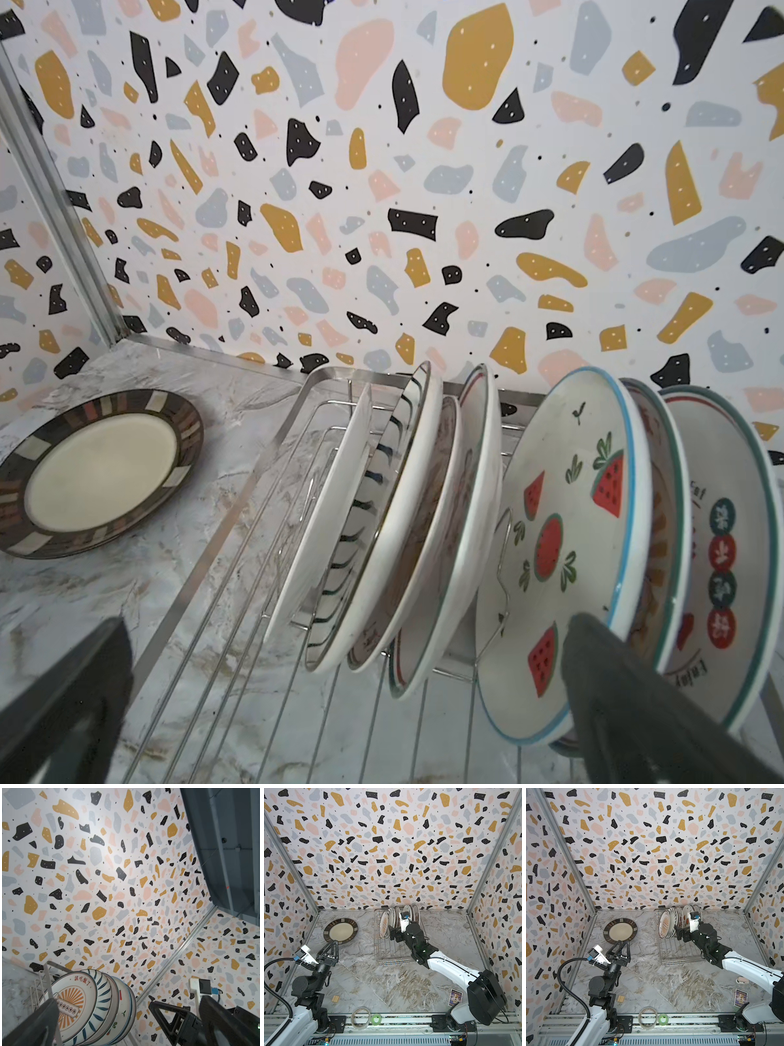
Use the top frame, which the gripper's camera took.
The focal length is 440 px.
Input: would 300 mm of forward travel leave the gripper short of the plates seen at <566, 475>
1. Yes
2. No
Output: 2
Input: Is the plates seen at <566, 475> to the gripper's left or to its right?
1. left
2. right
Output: 2
